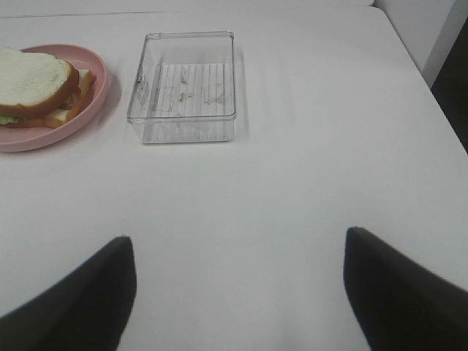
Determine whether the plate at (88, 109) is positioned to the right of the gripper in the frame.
No

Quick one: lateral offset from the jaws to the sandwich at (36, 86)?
Left: 24.4 centimeters

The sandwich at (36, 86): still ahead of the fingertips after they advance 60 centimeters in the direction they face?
No

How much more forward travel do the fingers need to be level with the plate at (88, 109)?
37.2 centimeters

